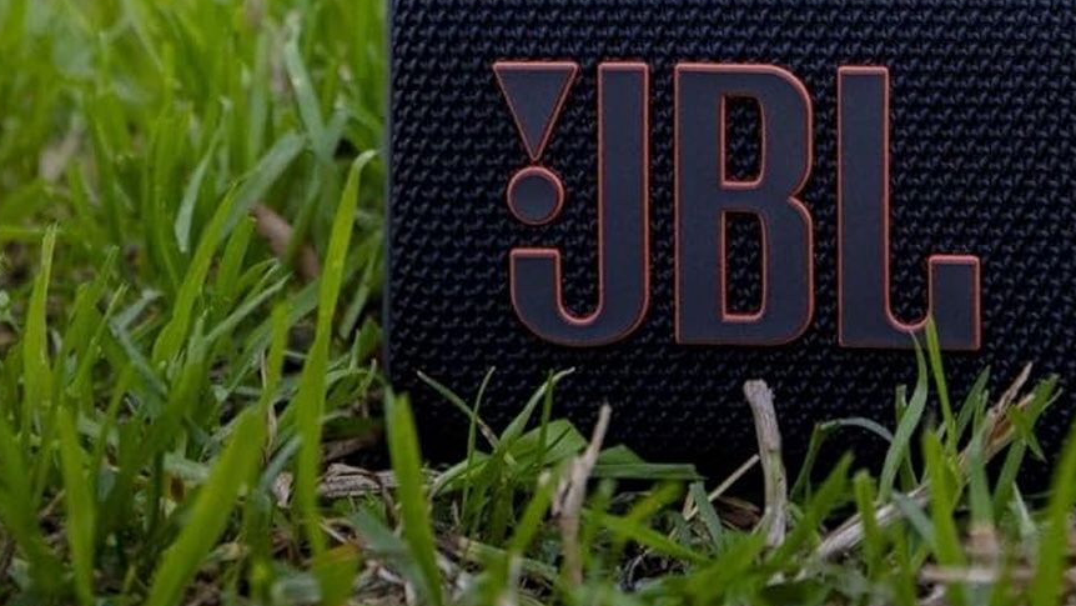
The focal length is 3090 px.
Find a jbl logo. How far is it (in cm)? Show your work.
Position in the image: (717, 210)
Endpoints: (526, 166), (976, 273)
Size in pixels = sqrt((976 - 526)^2 + (273 - 166)^2) = 463 px
Physical size ≈ 5.9 cm
Depth = focal length * physical size / size in pixels = 3090 * 5.9 / 463 = 39.4 cm
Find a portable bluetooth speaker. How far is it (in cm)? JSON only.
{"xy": [767, 140], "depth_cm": 39.5}
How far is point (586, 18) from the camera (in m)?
0.40
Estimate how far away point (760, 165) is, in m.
0.40
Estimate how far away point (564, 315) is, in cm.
39.8
